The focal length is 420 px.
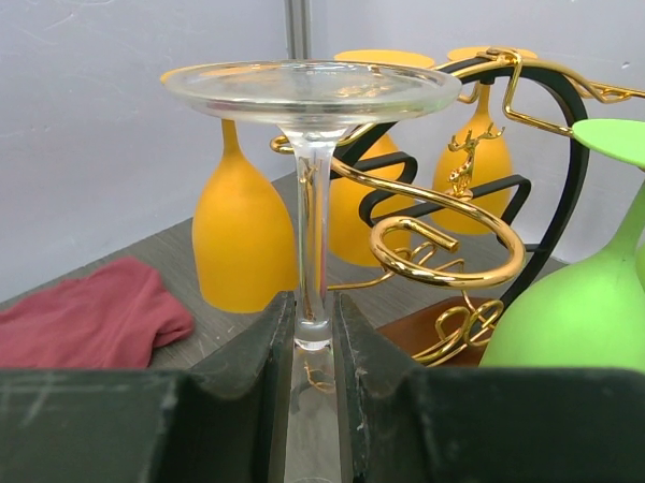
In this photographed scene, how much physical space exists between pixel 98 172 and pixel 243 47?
0.980 ft

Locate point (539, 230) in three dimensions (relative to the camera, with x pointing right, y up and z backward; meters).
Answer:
(0.297, 0.015, -0.578)

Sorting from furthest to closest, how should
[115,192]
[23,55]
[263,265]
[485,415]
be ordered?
[115,192], [23,55], [263,265], [485,415]

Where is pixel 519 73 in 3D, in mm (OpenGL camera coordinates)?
(108, 92, -231)

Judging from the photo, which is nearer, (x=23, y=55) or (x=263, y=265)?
(x=263, y=265)

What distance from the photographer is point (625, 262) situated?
0.194 metres

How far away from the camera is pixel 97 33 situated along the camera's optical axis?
20.93 inches

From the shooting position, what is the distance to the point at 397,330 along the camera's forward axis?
1.446 feet

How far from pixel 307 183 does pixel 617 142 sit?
5.66 inches

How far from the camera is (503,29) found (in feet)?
1.671

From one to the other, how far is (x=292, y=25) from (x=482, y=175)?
47.9 centimetres

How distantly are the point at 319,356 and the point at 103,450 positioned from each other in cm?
9.9

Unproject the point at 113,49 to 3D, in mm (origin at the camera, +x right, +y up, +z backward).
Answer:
(-273, 251, -551)

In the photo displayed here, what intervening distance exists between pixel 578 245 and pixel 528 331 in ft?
1.332

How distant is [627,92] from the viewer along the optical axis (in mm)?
297

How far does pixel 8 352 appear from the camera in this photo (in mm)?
402

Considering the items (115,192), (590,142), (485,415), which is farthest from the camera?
(115,192)

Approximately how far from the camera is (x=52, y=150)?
0.545 meters

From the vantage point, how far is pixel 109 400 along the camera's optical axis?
0.106 feet

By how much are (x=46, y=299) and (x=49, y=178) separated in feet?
0.569

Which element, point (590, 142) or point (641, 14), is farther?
point (641, 14)

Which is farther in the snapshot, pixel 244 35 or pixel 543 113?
pixel 244 35

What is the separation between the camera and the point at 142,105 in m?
0.605
